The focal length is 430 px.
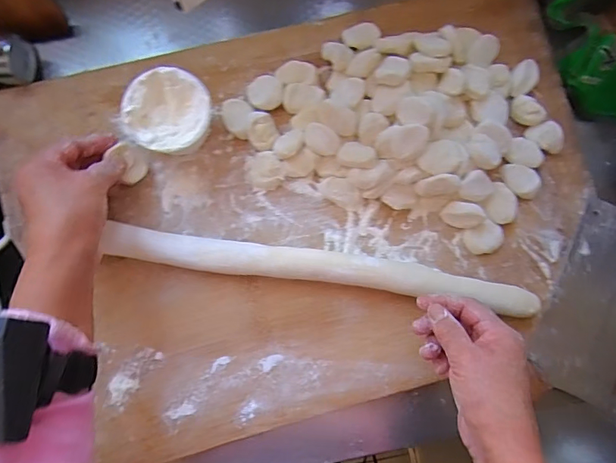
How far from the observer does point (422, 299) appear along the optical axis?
1.270ft

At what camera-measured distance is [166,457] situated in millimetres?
415

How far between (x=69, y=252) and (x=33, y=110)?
200 millimetres

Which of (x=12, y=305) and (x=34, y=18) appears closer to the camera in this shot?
(x=12, y=305)

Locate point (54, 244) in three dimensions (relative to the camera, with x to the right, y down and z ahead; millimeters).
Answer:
(-188, 10, 322)

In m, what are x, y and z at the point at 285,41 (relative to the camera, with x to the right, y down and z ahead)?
(-0.024, -0.198, 0.452)

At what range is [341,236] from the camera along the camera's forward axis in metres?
0.44

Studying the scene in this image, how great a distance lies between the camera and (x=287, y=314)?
433 millimetres

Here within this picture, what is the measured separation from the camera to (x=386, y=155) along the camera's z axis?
0.42 metres

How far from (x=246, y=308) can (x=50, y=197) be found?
0.20m

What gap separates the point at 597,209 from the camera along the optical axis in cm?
45.4

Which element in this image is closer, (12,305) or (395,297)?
(12,305)

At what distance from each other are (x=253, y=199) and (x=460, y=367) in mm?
244

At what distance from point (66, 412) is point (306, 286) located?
22.5 centimetres

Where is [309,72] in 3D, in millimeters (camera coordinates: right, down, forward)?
(1, -161, 441)

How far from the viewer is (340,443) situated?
43.7 cm

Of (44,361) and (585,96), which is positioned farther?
(585,96)

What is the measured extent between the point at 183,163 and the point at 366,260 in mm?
207

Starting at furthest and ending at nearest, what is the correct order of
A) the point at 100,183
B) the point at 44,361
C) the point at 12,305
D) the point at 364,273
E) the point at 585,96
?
the point at 585,96 → the point at 364,273 → the point at 100,183 → the point at 12,305 → the point at 44,361

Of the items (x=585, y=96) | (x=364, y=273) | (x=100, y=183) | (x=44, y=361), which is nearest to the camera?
(x=44, y=361)

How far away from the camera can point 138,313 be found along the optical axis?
42.3cm

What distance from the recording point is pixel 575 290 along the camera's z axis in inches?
17.53

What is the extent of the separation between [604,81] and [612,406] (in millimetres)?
339
